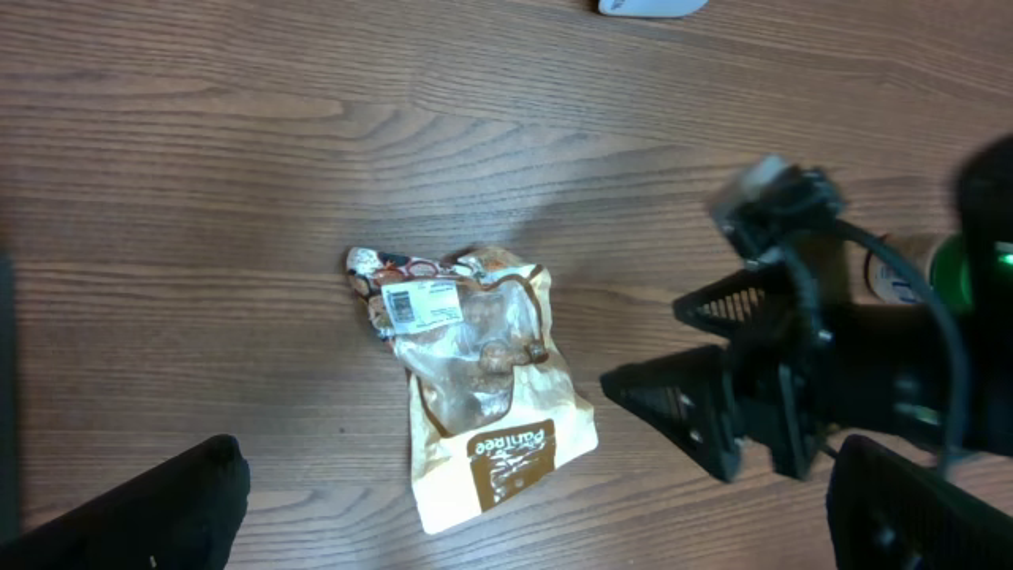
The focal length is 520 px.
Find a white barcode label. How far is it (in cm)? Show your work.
Location: (423, 303)
Edges: (387, 312), (458, 296)
Apparent size = √((458 - 387)² + (312 - 296)²) = 73 px
Actual size ≈ 4.9 cm
Distance from the camera = focal length × actual size / apparent size = 520 × 4.9 / 73 = 34.9 cm
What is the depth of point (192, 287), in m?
0.350
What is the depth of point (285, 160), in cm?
35.7
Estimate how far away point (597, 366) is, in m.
0.429
